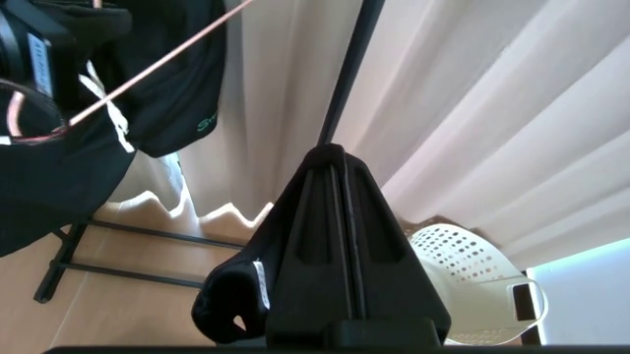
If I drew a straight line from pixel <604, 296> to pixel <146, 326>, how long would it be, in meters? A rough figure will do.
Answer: 1.38 meters
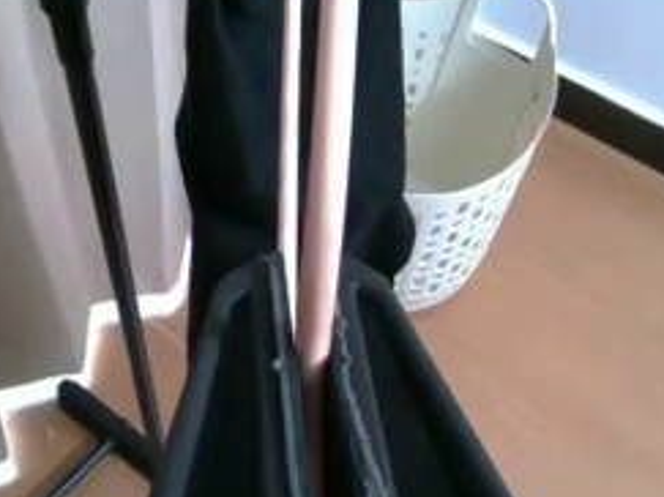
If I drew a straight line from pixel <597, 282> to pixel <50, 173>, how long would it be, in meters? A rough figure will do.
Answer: 0.90 meters
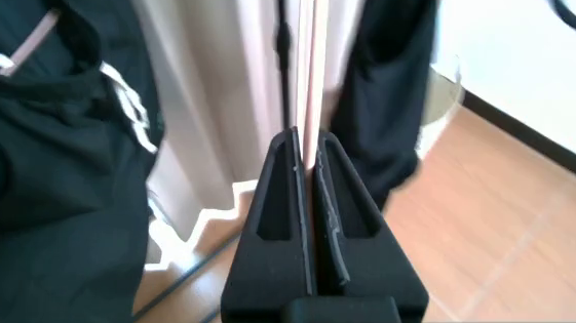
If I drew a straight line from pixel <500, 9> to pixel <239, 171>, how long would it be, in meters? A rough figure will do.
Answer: 1.11 meters
